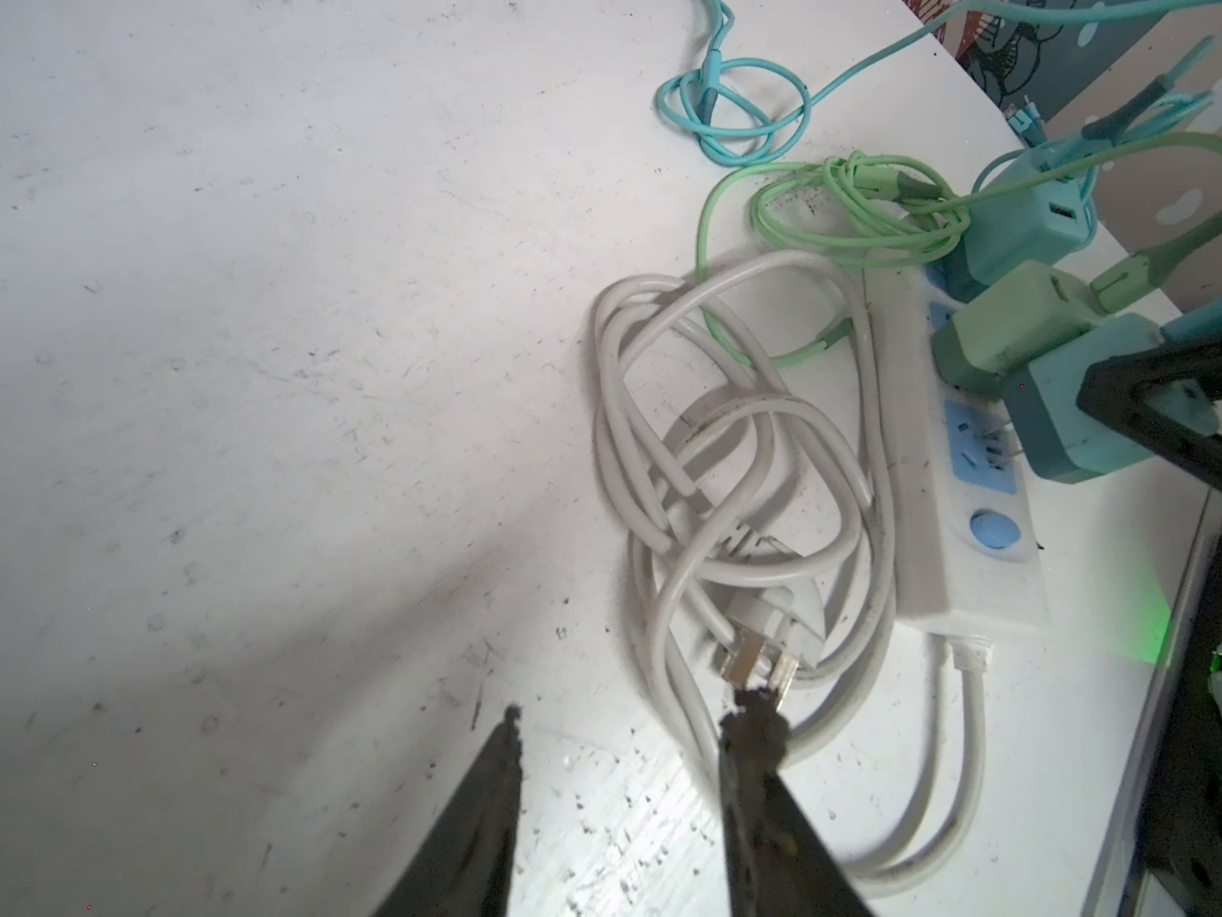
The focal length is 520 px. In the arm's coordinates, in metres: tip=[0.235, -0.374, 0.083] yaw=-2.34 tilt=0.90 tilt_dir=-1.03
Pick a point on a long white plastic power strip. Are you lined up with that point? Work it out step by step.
Long white plastic power strip: at (943, 508)
Spot straight below the gripper: (539, 718)
Error right in the image ≈ 0.150 m
Error up in the image ≈ 0.066 m
Image right, in the arm's axes = (cos(yaw), sin(yaw)) = (cos(-2.34), sin(-2.34)) = (-0.696, -0.718)
Image up, in the arm's axes = (-sin(yaw), cos(yaw)) = (0.718, -0.696)
Move = error right × image right + error up × image up = 0.150 × (-0.696, -0.718) + 0.066 × (0.718, -0.696) = (-0.057, -0.154) m
New position = tip + move = (0.235, -0.374) + (-0.057, -0.154) = (0.178, -0.528) m
Distance to move = √((-0.057)² + (-0.154)²) = 0.164 m
Lined up (within 0.02 m)? 0.164 ≥ 0.02, so no
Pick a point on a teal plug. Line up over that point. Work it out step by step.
Teal plug: at (1069, 429)
Spot straight below the gripper: (539, 718)
Error right in the image ≈ 0.173 m
Error up in the image ≈ 0.085 m
Image right, in the arm's axes = (cos(yaw), sin(yaw)) = (cos(-2.34), sin(-2.34)) = (-0.696, -0.718)
Image up, in the arm's axes = (-sin(yaw), cos(yaw)) = (0.718, -0.696)
Move = error right × image right + error up × image up = 0.173 × (-0.696, -0.718) + 0.085 × (0.718, -0.696) = (-0.059, -0.183) m
New position = tip + move = (0.235, -0.374) + (-0.059, -0.183) = (0.176, -0.557) m
Distance to move = √((-0.059)² + (-0.183)²) = 0.192 m
Lined up to begin with (within 0.02 m)? 0.192 ≥ 0.02, so no
